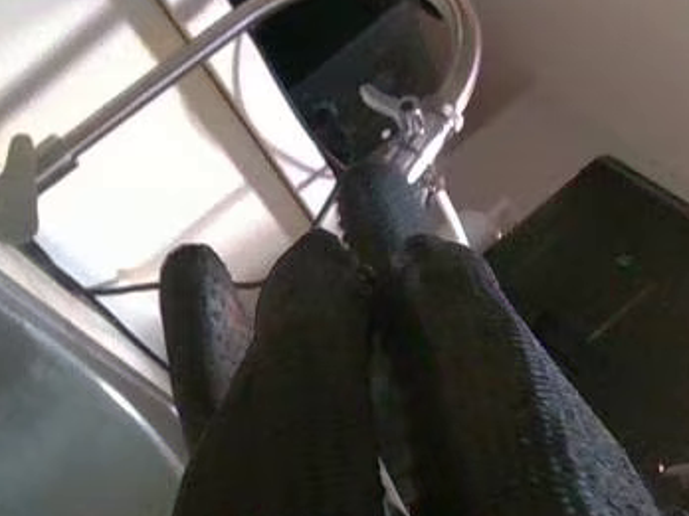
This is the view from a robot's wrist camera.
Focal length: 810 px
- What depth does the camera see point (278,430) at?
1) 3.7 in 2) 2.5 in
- 2) 2.5 in
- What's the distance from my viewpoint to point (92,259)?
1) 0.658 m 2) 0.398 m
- 1) 0.658 m
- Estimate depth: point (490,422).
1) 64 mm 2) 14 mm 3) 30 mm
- 1) 64 mm
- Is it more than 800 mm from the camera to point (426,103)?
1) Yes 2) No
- 2) No
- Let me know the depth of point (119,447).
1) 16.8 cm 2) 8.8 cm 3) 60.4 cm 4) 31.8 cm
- 3) 60.4 cm
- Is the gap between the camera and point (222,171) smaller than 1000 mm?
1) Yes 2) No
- 1) Yes
